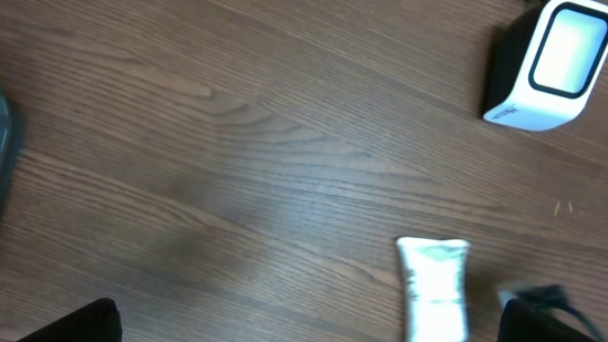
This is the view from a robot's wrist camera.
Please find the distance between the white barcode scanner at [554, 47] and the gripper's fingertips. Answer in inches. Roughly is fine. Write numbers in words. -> sixteen inches
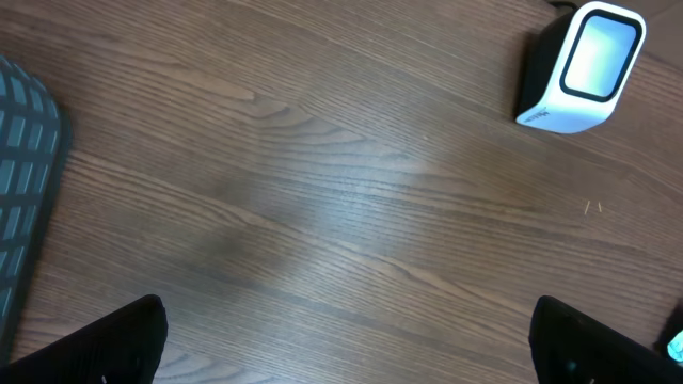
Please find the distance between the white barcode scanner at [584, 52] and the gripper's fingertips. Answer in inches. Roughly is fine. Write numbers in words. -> sixteen inches
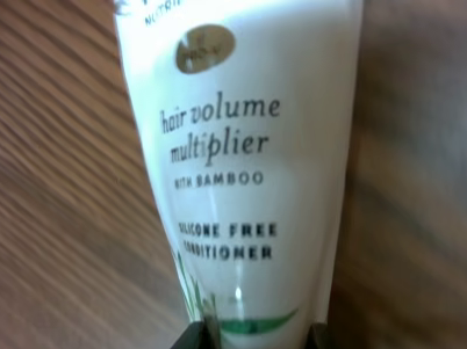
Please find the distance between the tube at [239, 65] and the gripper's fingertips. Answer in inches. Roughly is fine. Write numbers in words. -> three inches
